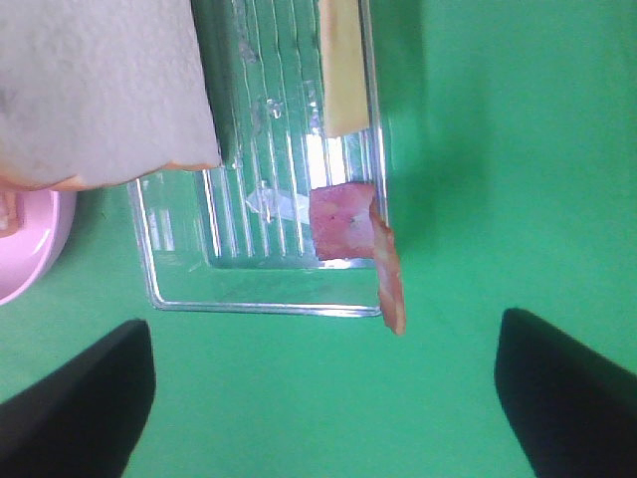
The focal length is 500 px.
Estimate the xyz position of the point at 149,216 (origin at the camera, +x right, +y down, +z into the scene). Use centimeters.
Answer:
(-10.9, -0.3, 32.2)

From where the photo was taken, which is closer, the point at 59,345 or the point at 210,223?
the point at 210,223

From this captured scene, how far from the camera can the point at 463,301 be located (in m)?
0.270

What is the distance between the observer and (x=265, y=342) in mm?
318

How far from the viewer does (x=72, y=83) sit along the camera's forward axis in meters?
0.206

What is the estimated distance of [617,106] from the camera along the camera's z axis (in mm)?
228

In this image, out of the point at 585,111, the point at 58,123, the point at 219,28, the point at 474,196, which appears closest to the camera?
the point at 58,123

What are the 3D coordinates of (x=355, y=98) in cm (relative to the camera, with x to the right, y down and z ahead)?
(1.5, -5.0, 20.2)

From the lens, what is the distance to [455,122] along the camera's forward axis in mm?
251

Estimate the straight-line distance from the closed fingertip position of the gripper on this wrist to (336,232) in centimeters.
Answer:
15.4

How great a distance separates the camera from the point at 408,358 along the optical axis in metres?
0.289

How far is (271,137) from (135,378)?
0.192m

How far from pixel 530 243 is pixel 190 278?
0.205 m

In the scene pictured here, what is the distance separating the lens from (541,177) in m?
0.244

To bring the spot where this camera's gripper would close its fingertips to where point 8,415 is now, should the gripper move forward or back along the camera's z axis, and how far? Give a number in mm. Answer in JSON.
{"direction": "back", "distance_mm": 43}

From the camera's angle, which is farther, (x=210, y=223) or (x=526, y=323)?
(x=210, y=223)

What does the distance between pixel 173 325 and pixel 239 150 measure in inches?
5.22

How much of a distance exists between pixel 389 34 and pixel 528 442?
0.202 m

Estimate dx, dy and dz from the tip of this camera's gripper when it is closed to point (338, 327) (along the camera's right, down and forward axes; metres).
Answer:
(0.012, 0.032, 0.178)

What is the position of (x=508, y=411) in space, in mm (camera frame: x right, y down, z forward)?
(44, 44, 116)

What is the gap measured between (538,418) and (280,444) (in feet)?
0.870

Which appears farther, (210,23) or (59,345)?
(59,345)

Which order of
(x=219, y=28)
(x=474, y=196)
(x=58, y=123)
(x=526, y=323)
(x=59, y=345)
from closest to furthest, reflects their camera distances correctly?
(x=526, y=323) < (x=58, y=123) < (x=474, y=196) < (x=219, y=28) < (x=59, y=345)

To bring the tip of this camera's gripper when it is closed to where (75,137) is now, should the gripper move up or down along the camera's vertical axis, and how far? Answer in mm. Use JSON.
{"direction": "up", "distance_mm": 66}

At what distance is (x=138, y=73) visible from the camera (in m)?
0.233

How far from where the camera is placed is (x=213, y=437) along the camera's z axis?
351 mm

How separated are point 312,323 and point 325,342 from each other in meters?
0.014
